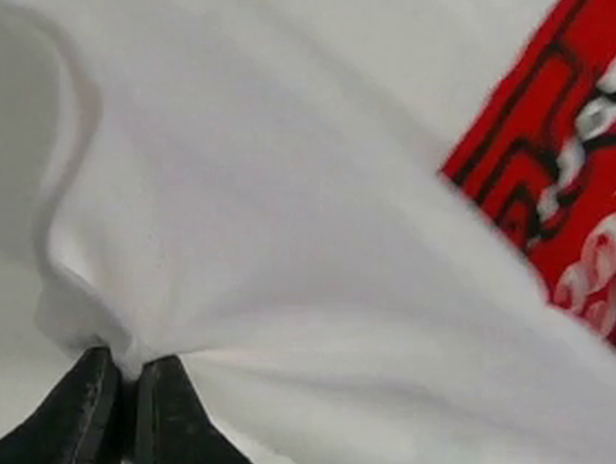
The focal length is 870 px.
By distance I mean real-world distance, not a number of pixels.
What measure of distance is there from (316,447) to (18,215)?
0.387ft

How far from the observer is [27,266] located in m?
0.253

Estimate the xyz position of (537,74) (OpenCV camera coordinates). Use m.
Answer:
(0.091, -0.063, 0.372)

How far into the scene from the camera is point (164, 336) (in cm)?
22.3

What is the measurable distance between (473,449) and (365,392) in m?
0.052

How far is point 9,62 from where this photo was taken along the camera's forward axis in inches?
9.04

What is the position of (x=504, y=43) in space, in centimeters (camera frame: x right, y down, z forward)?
(7.4, -7.2, 35.3)

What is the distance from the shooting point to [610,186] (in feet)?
1.416

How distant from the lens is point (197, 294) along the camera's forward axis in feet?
0.777

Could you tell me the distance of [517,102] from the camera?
37.0cm

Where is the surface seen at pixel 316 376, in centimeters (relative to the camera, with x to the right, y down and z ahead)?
(0.2, 4.5, 27.1)

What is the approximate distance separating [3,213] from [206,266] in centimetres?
6.2

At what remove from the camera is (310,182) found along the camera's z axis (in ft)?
0.958

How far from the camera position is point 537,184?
0.396m

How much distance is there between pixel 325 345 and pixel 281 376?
0.020 meters

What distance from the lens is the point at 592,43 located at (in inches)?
15.30

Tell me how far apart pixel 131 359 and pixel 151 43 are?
0.458ft
